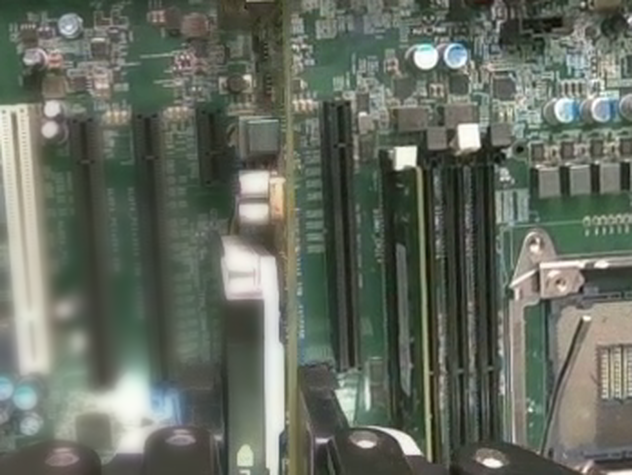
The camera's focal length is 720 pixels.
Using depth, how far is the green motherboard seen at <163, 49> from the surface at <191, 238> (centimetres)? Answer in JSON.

{"result_cm": 6.3}

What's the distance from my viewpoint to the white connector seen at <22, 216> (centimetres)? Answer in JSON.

{"result_cm": 21.4}

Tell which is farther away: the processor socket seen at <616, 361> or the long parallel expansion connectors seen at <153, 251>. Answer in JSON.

{"result": "processor socket"}

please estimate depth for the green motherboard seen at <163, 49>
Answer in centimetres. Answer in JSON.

{"result_cm": 22.5}

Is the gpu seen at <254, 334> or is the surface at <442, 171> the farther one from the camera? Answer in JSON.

{"result": "surface at <442, 171>"}

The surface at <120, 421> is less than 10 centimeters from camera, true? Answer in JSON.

{"result": false}

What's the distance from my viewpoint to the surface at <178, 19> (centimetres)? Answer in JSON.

{"result_cm": 22.4}

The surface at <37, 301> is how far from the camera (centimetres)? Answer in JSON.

{"result_cm": 21.8}

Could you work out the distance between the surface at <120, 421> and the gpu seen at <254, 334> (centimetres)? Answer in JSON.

{"result_cm": 12.5}

